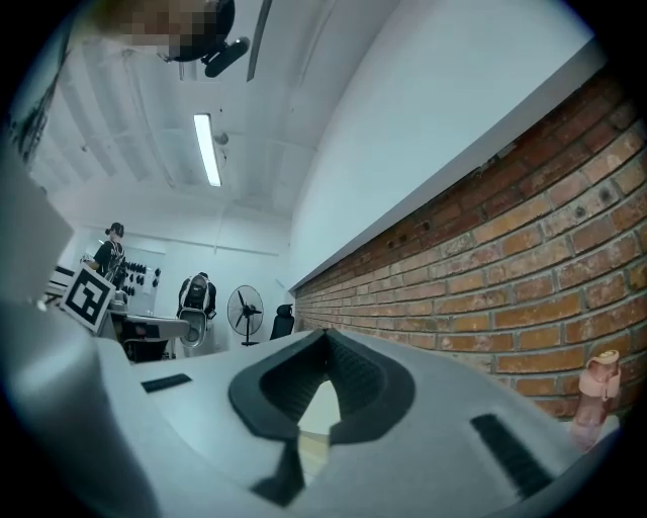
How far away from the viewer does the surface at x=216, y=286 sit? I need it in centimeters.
It's roughly 233.5 centimeters from the lens.
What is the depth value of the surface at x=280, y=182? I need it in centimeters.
It's about 246.7 centimeters away.
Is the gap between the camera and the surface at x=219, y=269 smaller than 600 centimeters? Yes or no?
Yes
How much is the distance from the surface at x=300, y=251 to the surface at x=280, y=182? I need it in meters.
Somewhere around 1.428 meters.
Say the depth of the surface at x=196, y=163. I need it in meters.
The depth is 2.022 meters.
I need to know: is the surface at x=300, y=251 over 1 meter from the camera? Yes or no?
Yes
